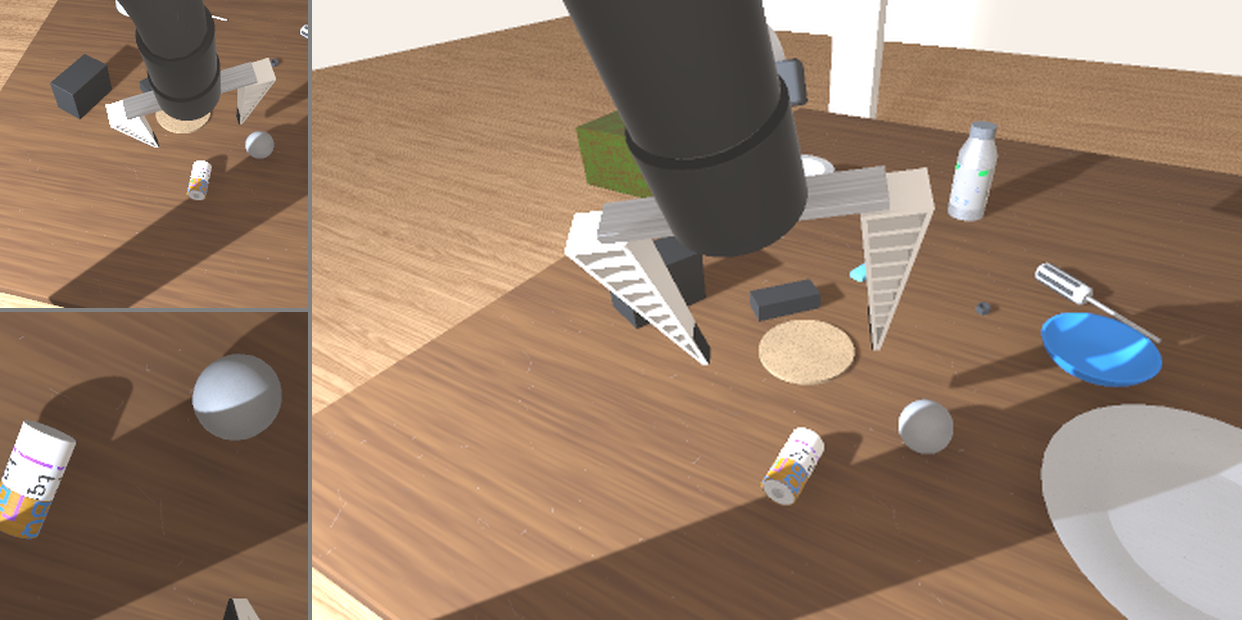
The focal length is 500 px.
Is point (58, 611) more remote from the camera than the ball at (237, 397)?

yes

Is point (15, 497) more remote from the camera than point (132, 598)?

no

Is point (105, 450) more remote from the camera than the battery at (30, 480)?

yes

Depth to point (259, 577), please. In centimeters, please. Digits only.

30.0

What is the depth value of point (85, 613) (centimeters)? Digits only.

27.2

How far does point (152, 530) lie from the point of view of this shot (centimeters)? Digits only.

27.1

